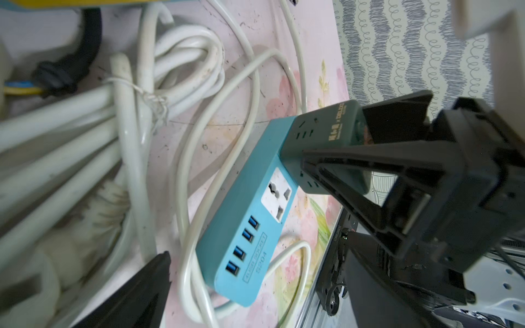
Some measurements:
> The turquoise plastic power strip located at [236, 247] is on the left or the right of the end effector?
left
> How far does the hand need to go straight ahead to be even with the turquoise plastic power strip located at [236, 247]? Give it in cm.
2.4 centimetres
